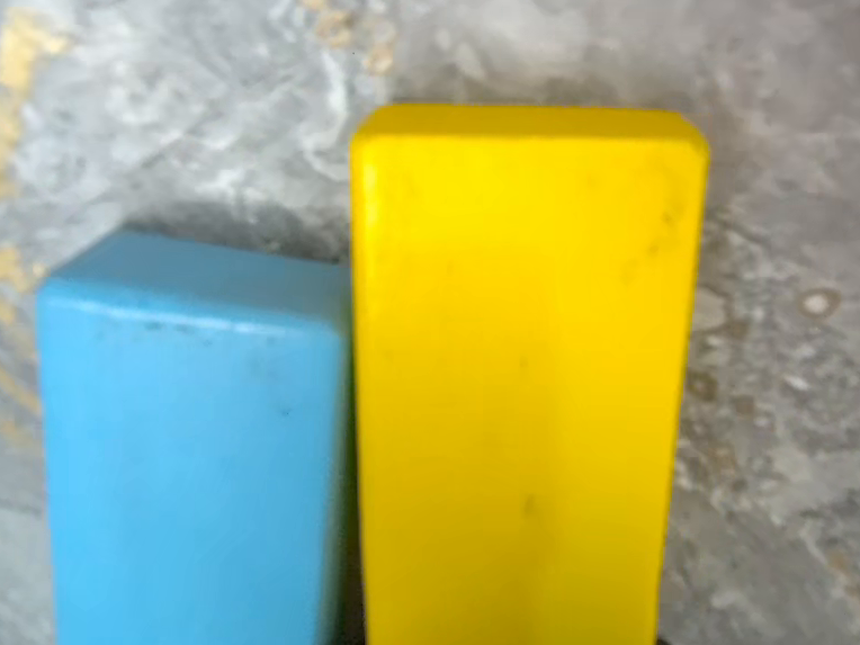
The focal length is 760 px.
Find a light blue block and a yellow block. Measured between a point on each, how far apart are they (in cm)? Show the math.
Light blue block: at (190, 340), depth ≈ 6.7 cm
Yellow block: at (521, 214), depth ≈ 6.3 cm
Gap across the image ≈ 3.1 cm
Depth gap = 6.7 - 6.3 = 0.4 cm
Distance = √(gap across the image² + depth gap²) = √(3.1² + 0.4²) = 3.1 cm
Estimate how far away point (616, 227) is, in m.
0.063
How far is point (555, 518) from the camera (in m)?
0.071
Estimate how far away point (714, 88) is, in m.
0.074
